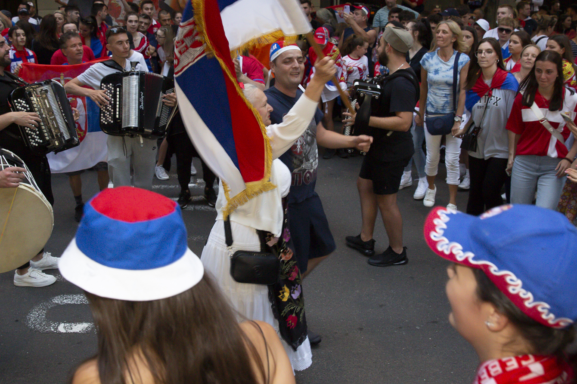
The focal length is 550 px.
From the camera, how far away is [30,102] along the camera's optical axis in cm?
433

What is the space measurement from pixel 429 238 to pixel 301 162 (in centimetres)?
199

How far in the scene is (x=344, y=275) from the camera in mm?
4871

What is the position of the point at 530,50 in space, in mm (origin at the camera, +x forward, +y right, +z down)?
(5675, 2449, -1443)

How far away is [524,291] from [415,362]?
8.51ft

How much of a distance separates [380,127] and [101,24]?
8242 mm

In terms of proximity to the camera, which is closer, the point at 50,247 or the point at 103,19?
the point at 50,247

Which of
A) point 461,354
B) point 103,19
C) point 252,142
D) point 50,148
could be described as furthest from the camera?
point 103,19

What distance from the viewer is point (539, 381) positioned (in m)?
1.35

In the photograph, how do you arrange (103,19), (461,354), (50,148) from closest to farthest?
(461,354) < (50,148) < (103,19)

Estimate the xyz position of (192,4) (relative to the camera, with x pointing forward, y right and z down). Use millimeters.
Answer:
(2429, -437, -855)

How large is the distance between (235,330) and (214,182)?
541 cm

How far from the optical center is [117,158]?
5.42m

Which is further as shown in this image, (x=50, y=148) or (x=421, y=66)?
(x=421, y=66)

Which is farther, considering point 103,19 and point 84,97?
point 103,19

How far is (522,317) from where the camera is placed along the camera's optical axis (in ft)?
4.37

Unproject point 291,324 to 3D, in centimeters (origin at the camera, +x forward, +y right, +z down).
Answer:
(300, 1, 70)

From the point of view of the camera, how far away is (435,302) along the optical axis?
14.6ft

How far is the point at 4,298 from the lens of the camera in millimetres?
4406

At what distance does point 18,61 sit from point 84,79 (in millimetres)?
2178

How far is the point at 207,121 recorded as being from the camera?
105 inches

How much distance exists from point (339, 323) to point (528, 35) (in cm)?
458

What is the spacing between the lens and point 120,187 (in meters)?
1.33
